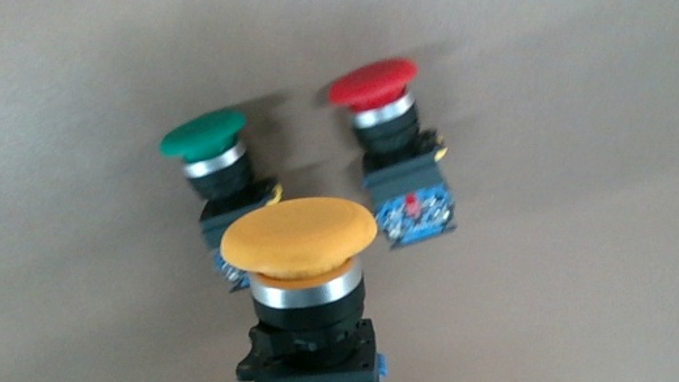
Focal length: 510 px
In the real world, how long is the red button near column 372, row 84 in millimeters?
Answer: ~38 millimeters
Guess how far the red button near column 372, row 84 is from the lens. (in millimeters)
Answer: ~203 millimeters
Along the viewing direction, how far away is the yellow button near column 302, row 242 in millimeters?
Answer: ~122 millimeters
